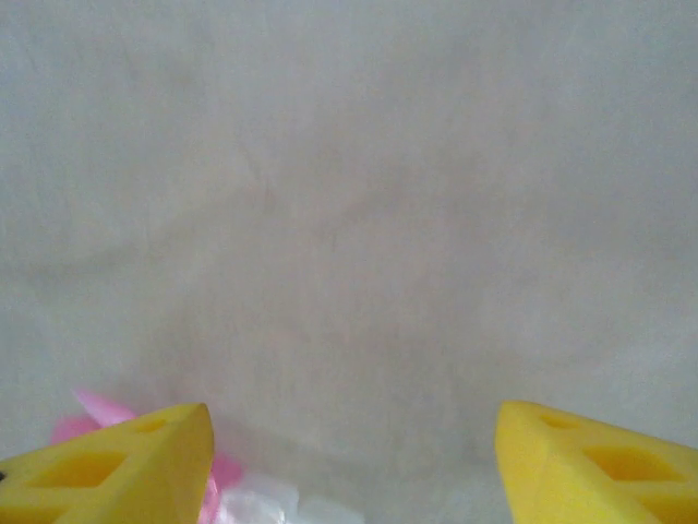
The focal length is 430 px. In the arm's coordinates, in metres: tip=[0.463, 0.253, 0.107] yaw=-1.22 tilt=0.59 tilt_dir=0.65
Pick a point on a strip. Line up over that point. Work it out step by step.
Strip: pixel (252, 501)
Going straight down, the gripper lands at: (391, 368)
Gap right in the image ~ -0.054 m
Gap up in the image ~ -0.051 m
Image right, in the arm's axes = (cos(yaw), sin(yaw)) = (cos(-1.22), sin(-1.22)) = (0.344, -0.939)
Image up, in the arm's axes = (-sin(yaw), cos(yaw)) = (0.939, 0.344)
Move = gap right * image right + gap up * image up = -0.054 * (0.344, -0.939) + (-0.051) * (0.939, 0.344) = (-0.066, 0.033) m
New position = tip + move = (0.463, 0.253) + (-0.066, 0.033) = (0.397, 0.286) m
Distance to move = sqrt((-0.066)**2 + 0.033**2) = 0.074 m
Lined up before the move (within 0.02 m)? 0.074 >= 0.02, so no
